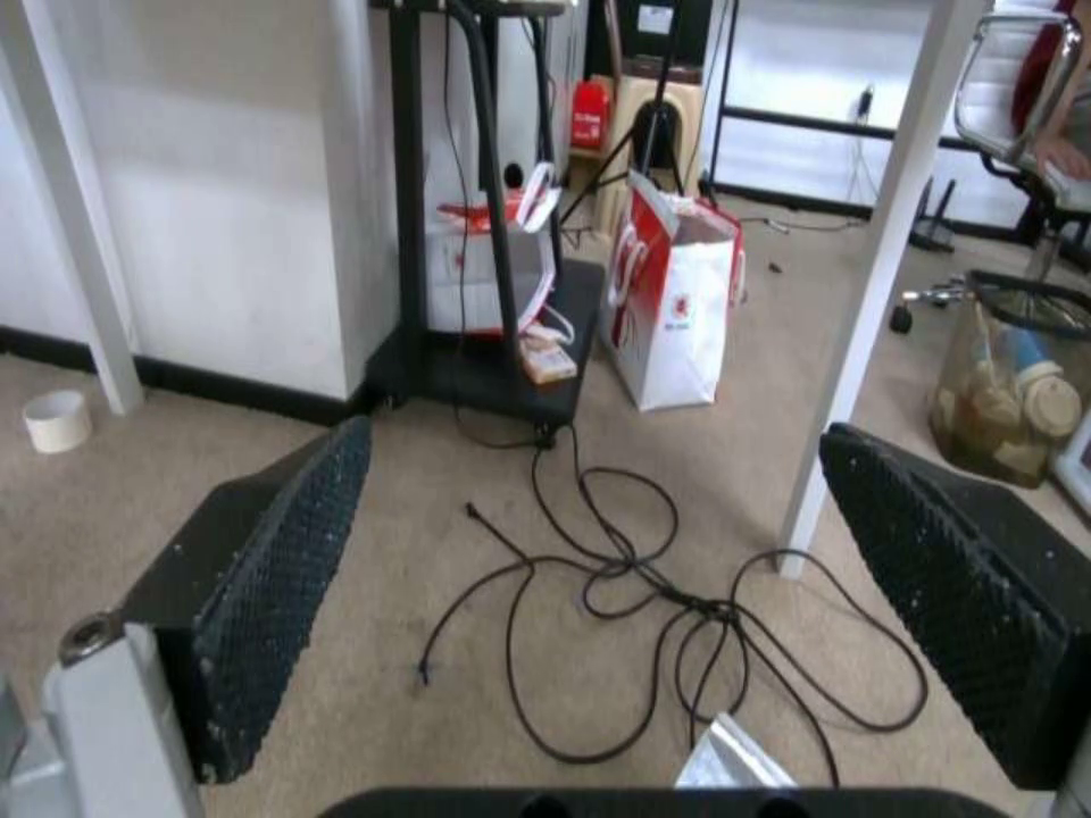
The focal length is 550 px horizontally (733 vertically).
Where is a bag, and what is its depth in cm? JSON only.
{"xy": [676, 259], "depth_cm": 109.5}
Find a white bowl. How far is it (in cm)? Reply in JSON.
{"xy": [58, 418], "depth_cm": 95.6}
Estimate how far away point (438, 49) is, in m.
1.074
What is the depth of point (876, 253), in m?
0.672
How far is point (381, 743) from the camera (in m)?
0.640
